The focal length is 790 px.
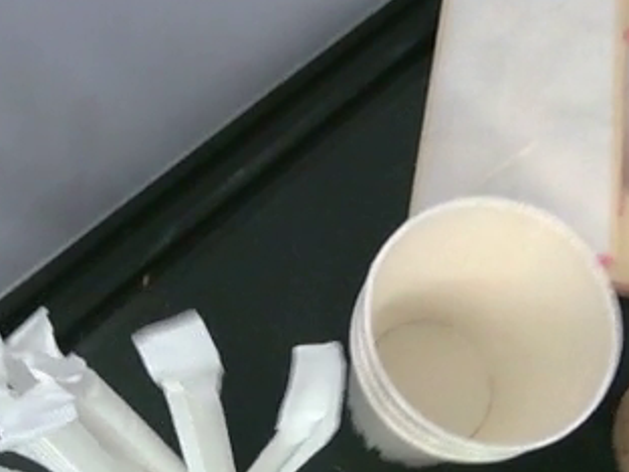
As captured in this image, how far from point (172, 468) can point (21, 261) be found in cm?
24.9

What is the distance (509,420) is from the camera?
1.026 ft

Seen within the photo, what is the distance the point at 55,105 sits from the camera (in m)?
0.358

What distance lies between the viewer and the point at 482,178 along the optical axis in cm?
42.6

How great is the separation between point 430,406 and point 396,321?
0.041 meters

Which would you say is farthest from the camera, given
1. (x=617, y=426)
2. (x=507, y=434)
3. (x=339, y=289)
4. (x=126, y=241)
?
(x=126, y=241)

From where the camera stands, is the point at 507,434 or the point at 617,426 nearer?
the point at 507,434

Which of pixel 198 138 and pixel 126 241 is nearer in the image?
pixel 126 241

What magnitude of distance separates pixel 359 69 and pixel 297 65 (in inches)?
1.60

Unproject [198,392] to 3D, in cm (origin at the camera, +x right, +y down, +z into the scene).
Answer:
(-3.0, 4.0, 20.5)

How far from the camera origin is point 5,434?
0.161m

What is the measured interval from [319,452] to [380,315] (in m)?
0.092

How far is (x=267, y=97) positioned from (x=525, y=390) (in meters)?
0.257

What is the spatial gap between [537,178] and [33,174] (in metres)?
0.255

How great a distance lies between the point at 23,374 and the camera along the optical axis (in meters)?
0.164

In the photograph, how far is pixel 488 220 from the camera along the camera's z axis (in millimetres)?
282

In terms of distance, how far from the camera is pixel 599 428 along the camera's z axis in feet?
1.285

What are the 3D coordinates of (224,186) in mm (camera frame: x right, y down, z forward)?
(-49, -27, 443)

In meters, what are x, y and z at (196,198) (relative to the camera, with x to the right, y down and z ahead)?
(-0.065, -0.020, 0.449)

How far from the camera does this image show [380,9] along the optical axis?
52.3 cm

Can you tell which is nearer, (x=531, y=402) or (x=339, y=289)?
(x=531, y=402)

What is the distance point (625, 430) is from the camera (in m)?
0.337

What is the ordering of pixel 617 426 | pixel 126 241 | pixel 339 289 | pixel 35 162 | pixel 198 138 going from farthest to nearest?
pixel 198 138, pixel 126 241, pixel 339 289, pixel 35 162, pixel 617 426
